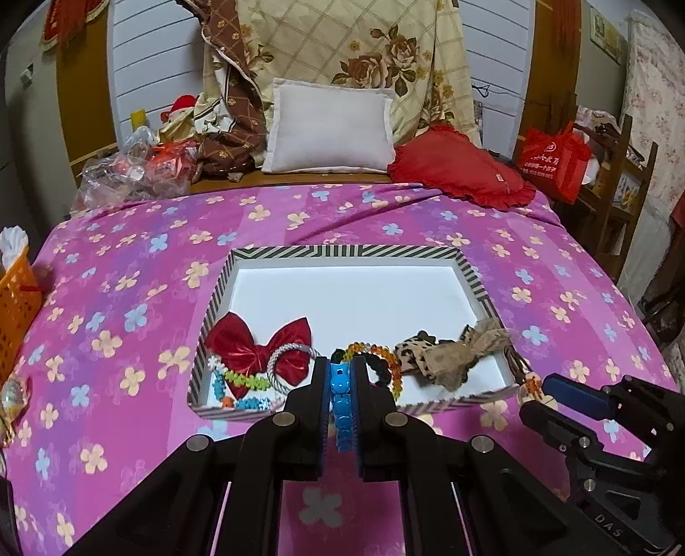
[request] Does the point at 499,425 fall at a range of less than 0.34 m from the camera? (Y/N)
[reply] Y
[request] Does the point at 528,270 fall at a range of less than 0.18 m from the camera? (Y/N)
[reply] N
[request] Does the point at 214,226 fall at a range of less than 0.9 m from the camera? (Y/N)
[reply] Y
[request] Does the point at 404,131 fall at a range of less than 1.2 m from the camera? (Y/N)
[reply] Y
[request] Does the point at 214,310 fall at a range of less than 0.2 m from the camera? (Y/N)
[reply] N
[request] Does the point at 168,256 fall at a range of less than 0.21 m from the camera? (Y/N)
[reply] N
